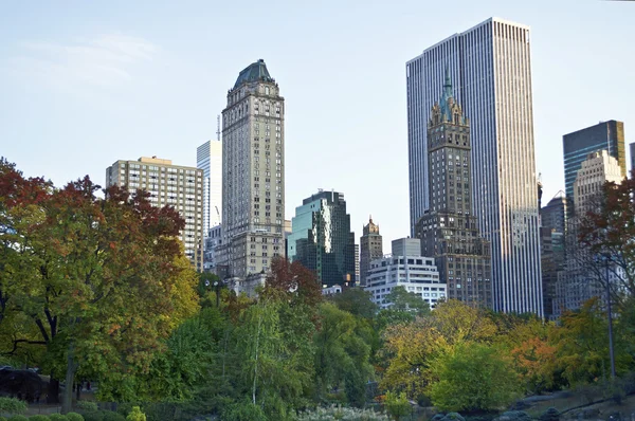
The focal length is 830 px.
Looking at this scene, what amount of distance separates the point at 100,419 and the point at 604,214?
33.1 m

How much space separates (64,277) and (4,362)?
73.7ft

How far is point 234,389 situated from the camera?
4819 centimetres

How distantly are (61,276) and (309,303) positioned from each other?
27.3 metres

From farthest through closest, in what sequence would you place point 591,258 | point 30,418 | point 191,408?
point 591,258, point 191,408, point 30,418

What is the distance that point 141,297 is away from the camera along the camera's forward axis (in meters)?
48.3

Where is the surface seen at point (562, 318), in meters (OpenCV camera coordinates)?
(19.08, 8.45, 64.38)

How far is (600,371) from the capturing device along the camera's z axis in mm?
60625

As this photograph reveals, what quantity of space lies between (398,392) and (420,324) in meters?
13.7

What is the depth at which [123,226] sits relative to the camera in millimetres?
48781

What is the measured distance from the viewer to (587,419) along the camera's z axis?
172 ft

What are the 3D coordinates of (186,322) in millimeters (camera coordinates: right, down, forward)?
(-8793, 7511, 55625)

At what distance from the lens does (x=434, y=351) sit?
63.7 meters

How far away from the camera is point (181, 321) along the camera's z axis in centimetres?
6262

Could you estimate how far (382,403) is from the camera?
64.3m

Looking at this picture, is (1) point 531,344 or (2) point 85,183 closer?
(2) point 85,183

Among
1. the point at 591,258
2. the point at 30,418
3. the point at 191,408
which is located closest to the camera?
the point at 30,418

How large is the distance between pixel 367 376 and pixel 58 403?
76.8 ft

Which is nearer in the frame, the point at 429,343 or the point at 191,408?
the point at 191,408

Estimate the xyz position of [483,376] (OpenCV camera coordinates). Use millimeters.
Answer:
(11042, 11042, 55125)

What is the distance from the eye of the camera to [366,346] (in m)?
67.6

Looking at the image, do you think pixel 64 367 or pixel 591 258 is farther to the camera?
pixel 591 258

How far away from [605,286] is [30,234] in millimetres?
36407
